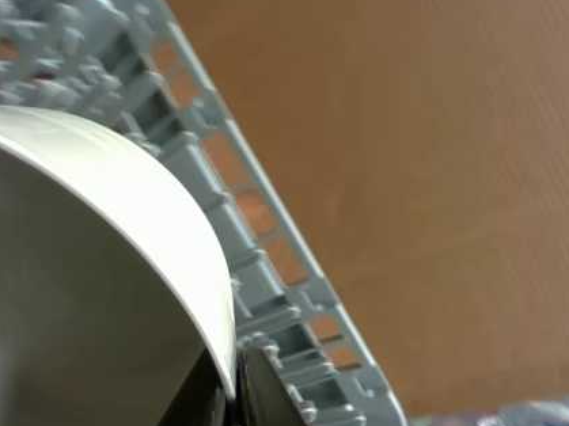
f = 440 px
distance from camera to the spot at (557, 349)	537 millimetres
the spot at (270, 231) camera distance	388 millimetres
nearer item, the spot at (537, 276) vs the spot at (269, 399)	the spot at (269, 399)
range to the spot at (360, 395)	415 millimetres
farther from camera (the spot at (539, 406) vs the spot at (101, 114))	the spot at (539, 406)
